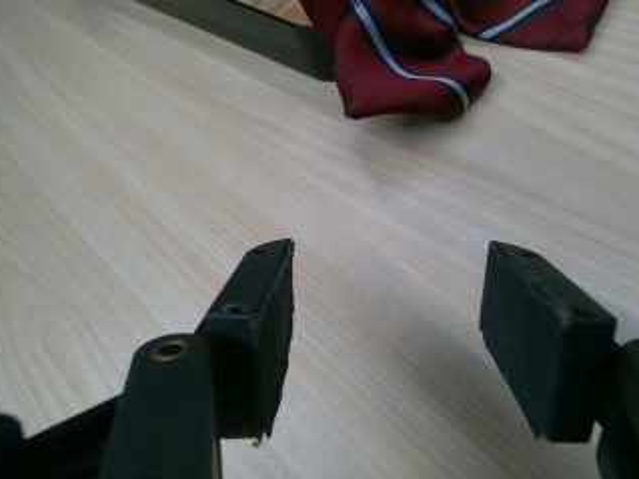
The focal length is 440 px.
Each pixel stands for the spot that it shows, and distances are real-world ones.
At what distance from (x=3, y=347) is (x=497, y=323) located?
199 millimetres

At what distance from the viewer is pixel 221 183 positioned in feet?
0.633

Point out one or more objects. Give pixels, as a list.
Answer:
- red striped tie (403,51)

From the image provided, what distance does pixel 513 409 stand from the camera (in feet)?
0.396

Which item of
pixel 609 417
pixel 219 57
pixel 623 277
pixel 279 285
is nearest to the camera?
pixel 609 417

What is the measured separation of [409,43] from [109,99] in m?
0.168

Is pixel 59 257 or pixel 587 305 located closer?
pixel 587 305

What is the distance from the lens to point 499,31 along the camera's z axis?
0.580 ft

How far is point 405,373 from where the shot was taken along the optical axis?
5.30 inches

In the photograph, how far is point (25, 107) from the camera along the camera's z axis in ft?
0.874

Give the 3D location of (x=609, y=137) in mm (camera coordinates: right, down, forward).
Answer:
(102, -36, 147)

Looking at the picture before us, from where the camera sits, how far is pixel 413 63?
0.170 m

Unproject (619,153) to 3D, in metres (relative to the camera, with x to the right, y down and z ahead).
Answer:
(0.104, -0.030, 0.143)

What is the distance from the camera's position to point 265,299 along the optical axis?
0.077 metres

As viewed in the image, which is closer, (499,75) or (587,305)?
(587,305)

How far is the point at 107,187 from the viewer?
0.214 m

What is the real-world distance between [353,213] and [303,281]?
32 millimetres

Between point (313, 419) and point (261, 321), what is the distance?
7.8cm
